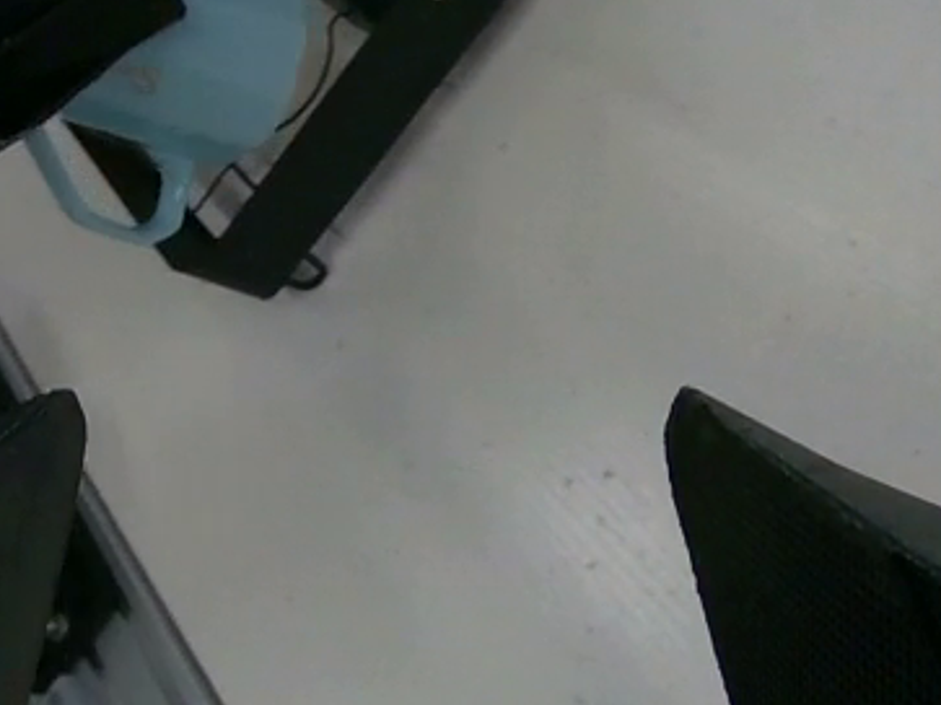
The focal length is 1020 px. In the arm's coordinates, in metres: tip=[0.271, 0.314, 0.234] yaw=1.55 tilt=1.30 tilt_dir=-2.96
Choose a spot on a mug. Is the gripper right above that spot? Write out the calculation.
Mug: at (180, 60)
Spot straight below the gripper: (782, 527)
Error right in the picture ≈ -0.135 m
Error up in the picture ≈ 0.147 m
Picture right, in the arm's axes = (cos(yaw), sin(yaw)) = (cos(1.55), sin(1.55)) = (0.021, 1.000)
Picture up, in the arm's axes = (-sin(yaw), cos(yaw)) = (-1.000, 0.021)
Move = error right × picture right + error up × picture up = -0.135 × (0.021, 1.000) + 0.147 × (-1.000, 0.021) = (-0.150, -0.132) m
New position = tip + move = (0.271, 0.314) + (-0.150, -0.132) = (0.121, 0.182) m
Distance to move = √((-0.150)² + (-0.132)²) = 0.200 m
Lined up (within 0.02 m)? 0.200 ≥ 0.02, so no
